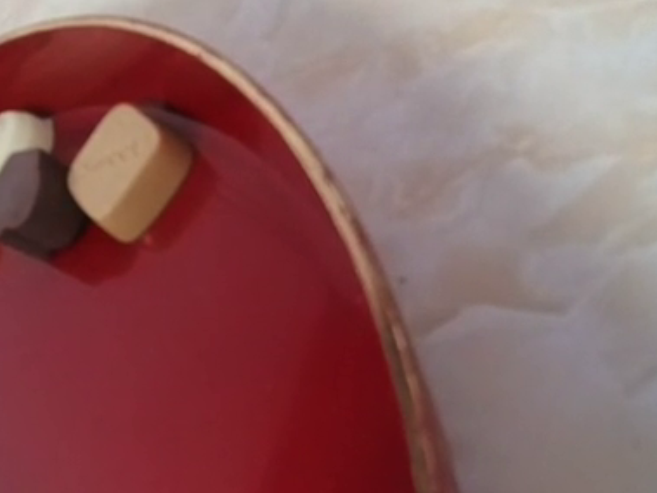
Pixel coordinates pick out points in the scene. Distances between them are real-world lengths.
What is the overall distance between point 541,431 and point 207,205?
0.274ft

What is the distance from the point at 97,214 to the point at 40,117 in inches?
2.14

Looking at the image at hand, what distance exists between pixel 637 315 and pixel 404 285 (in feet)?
0.140

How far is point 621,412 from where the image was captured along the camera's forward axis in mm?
131

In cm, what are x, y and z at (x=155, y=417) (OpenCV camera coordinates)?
(-3.4, 3.4, 17.0)

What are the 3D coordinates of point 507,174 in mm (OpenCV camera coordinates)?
(32, -13, 158)

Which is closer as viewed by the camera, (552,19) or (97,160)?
(552,19)

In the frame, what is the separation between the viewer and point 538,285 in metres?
0.147

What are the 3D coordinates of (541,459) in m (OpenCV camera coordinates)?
(0.034, 0.033, 0.135)

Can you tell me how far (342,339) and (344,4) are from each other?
84 millimetres

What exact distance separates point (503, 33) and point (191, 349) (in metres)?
0.087

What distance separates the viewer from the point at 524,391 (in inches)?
5.55

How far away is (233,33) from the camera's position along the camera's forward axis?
0.213m

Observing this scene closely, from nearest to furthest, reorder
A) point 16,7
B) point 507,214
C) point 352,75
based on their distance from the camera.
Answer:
point 507,214, point 352,75, point 16,7

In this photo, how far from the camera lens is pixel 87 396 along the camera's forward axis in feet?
0.603

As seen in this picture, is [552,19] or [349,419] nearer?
[349,419]

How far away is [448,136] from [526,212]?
0.079 feet

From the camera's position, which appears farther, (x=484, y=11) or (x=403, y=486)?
(x=484, y=11)

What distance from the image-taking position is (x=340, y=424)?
14.3 cm

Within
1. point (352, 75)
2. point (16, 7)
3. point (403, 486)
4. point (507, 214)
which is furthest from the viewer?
point (16, 7)

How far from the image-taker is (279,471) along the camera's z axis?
0.481 ft

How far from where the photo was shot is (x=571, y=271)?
14.4 cm

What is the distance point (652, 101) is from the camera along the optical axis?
0.148 meters
